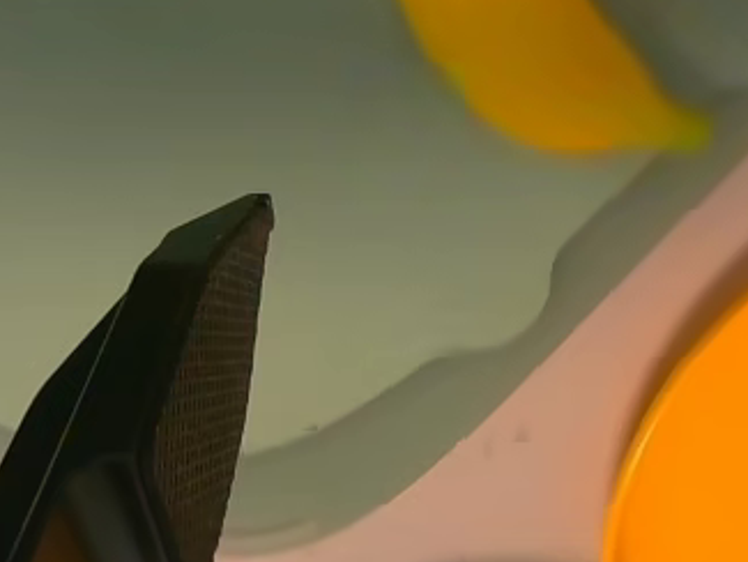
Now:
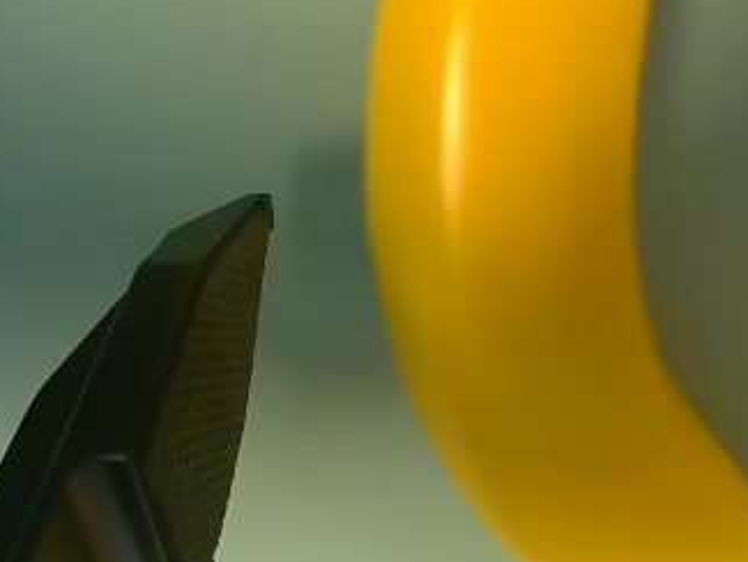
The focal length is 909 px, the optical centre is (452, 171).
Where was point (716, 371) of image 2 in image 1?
[624, 19]
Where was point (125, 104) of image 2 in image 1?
out of view
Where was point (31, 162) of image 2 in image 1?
out of view
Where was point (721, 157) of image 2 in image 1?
out of view
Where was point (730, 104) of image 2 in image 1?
out of view
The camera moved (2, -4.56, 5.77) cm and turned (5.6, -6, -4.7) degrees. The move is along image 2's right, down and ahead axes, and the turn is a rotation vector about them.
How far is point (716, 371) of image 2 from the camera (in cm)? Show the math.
Match in image 1: (624, 19)
Lens distortion: small
Corrected for the turn = (624, 19) rotated by (-5.6, 6, 4.7) degrees = (731, 125)
Disparity in y = 125 - 371 = -246 px
Pixels from centre = 125 - 171 = -46 px
Depth = (focal length * move down - pixels from centre * move ahead) / disparity = (909 * (-4.56) - (-46) * 5.77) / (-246) = (-4145.04 - (-265.42)) / (-246) = -3879.62 / (-246) = 15.8 cm
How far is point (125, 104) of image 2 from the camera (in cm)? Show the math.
Match in image 1: out of view, so can't triangulate
Depth ~ 13.6 cm
